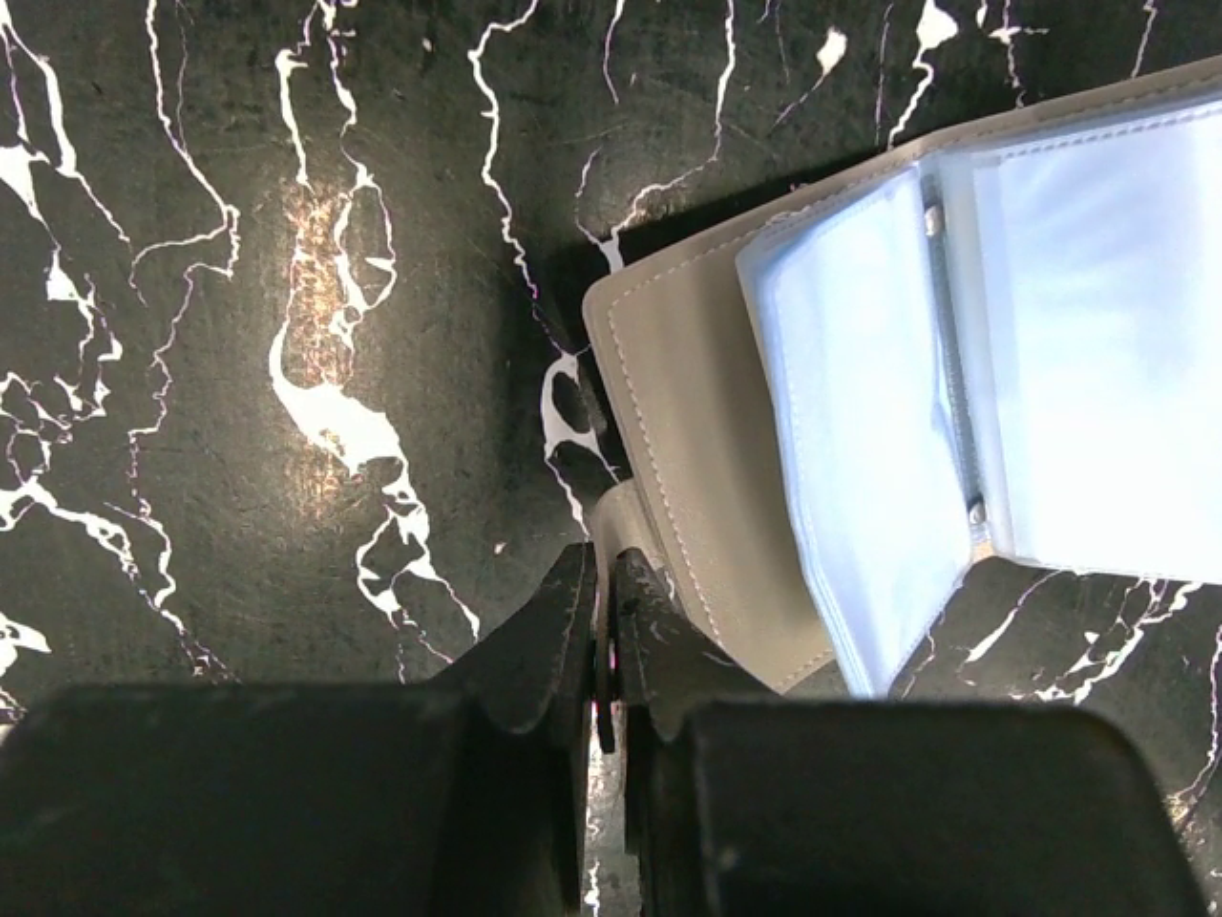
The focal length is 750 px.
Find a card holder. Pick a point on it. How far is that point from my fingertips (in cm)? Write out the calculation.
Where the fingertips would meet: pixel (604, 562), depth ≈ 14.9 cm
Card holder: pixel (990, 333), depth ≈ 15.3 cm
Ahead = object depth - fingertip depth = 15.3 - 14.9 = 0.4 cm
Right of the fingertips ≈ 8.0 cm
Down from the fingertips ≈ -4.7 cm
Straight-line distance = √(ahead² + right² + down²) = √(0.4² + 8.0² + (-4.7)²) = 9.3 cm
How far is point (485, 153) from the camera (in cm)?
14.0
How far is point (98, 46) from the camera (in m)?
0.12
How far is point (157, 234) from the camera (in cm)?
13.7
